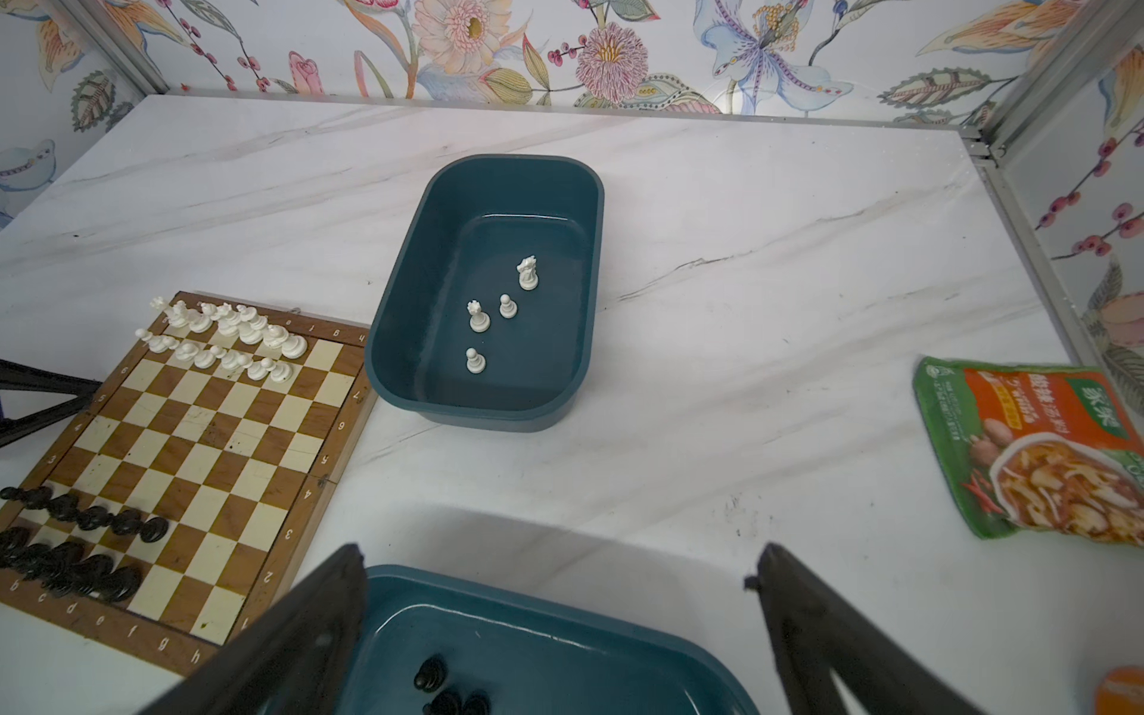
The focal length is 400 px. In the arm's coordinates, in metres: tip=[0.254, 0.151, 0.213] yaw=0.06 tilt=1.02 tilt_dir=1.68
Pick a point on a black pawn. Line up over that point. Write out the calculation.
Black pawn: at (431, 674)
Where the gripper would land: (577, 587)
Gap right in the image ≈ -0.089 m
Gap up in the image ≈ -0.041 m
Image right, in the arm's axes = (cos(yaw), sin(yaw)) = (cos(0.06), sin(0.06)) = (0.998, 0.060)
Image up, in the arm's axes = (-sin(yaw), cos(yaw)) = (-0.060, 0.998)
Move = gap right × image right + gap up × image up = -0.089 × (0.998, 0.060) + (-0.041) × (-0.060, 0.998) = (-0.086, -0.046) m
New position = tip + move = (0.254, 0.151) + (-0.086, -0.046) = (0.168, 0.105) m
Length of the move = √((-0.086)² + (-0.046)²) = 0.098 m
Lined up before the move (within 0.02 m)? 0.098 ≥ 0.02, so no
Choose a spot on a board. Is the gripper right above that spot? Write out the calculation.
Board: at (216, 450)
Where the gripper would land: (577, 587)
Gap right in the image ≈ -0.277 m
Gap up in the image ≈ 0.089 m
Image right, in the arm's axes = (cos(yaw), sin(yaw)) = (cos(0.06), sin(0.06)) = (0.998, 0.060)
Image up, in the arm's axes = (-sin(yaw), cos(yaw)) = (-0.060, 0.998)
Move = gap right × image right + gap up × image up = -0.277 × (0.998, 0.060) + 0.089 × (-0.060, 0.998) = (-0.282, 0.072) m
New position = tip + move = (0.254, 0.151) + (-0.282, 0.072) = (-0.028, 0.223) m
Length of the move = √((-0.282)² + 0.072²) = 0.291 m
Lined up (within 0.02 m)? 0.291 ≥ 0.02, so no
